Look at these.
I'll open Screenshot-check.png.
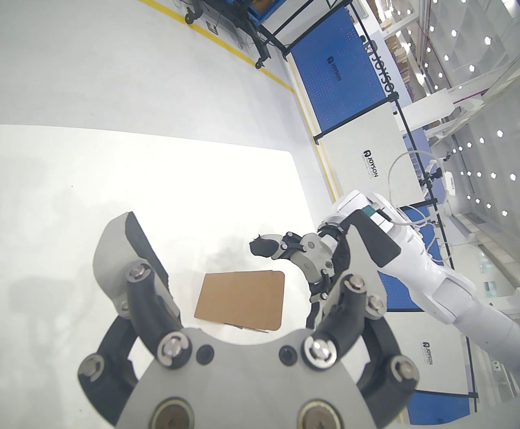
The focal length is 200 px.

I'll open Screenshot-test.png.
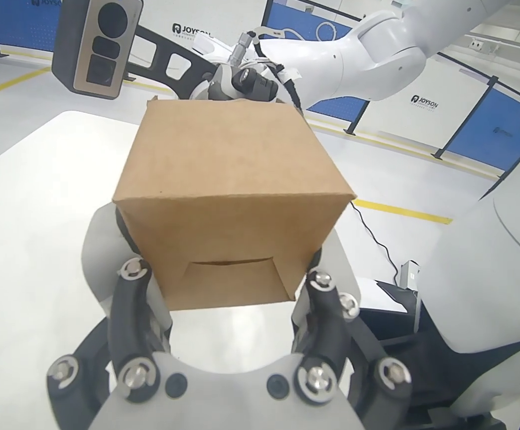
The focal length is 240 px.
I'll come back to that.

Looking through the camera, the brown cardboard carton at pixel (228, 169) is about 0.09m away.
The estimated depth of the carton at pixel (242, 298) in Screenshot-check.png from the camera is 0.28m.
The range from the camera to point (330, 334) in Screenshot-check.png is 0.06m.
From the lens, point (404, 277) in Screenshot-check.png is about 0.36m away.
